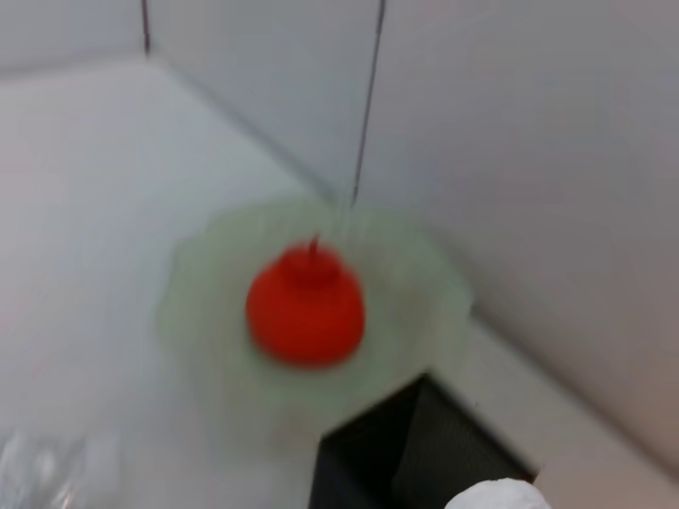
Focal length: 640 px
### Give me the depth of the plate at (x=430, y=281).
The camera is 480 millimetres from the plate at (x=430, y=281).

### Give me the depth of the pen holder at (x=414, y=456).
The camera is 352 millimetres from the pen holder at (x=414, y=456).

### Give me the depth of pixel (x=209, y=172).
The camera is 623 millimetres from pixel (x=209, y=172).

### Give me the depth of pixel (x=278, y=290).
The camera is 438 millimetres from pixel (x=278, y=290).

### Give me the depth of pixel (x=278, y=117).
The camera is 661 millimetres from pixel (x=278, y=117).

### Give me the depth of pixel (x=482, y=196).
The camera is 482 millimetres from pixel (x=482, y=196).

